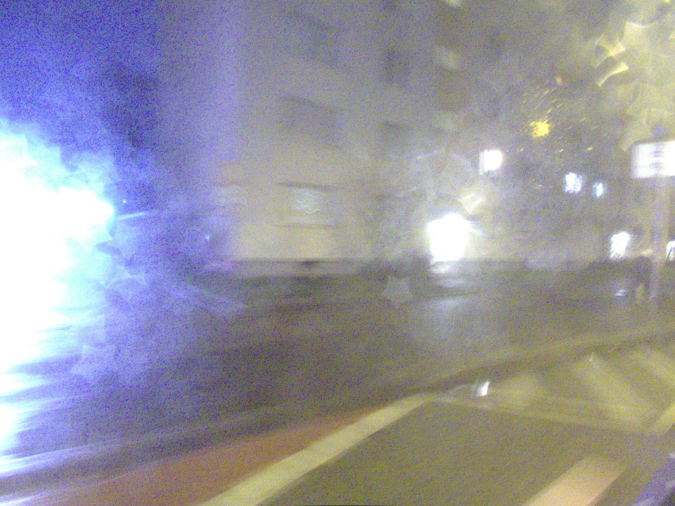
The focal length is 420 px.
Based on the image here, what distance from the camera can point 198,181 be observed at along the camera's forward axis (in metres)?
16.5

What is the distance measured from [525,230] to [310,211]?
14.1m

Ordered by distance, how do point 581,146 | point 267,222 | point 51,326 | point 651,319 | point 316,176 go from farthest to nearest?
point 581,146 > point 316,176 > point 267,222 > point 651,319 > point 51,326

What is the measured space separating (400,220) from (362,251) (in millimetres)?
2396

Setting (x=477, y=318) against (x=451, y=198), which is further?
(x=451, y=198)

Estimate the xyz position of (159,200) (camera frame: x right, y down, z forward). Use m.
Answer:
(-9.23, -2.60, 21.97)

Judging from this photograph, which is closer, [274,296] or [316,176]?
[274,296]

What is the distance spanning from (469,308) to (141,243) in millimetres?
11728

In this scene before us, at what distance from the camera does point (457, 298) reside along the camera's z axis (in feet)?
36.9

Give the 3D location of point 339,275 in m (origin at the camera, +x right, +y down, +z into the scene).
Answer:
(0.07, 0.77, 14.86)

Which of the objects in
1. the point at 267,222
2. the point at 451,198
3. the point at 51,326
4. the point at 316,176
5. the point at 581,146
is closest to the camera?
the point at 51,326

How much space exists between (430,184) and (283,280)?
8.75m

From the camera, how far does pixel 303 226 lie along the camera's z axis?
1440cm

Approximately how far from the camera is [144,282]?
12347 millimetres

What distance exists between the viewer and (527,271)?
2017 centimetres

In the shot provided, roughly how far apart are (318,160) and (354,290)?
5693mm

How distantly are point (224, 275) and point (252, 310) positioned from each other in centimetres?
561

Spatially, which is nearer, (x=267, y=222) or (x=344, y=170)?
(x=267, y=222)

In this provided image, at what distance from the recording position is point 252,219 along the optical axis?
13312 millimetres

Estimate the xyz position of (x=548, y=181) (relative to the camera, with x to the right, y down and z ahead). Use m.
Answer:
(9.78, -3.19, 19.12)

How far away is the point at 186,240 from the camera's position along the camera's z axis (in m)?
17.7

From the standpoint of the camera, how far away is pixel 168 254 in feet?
52.2

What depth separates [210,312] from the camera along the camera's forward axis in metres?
7.70
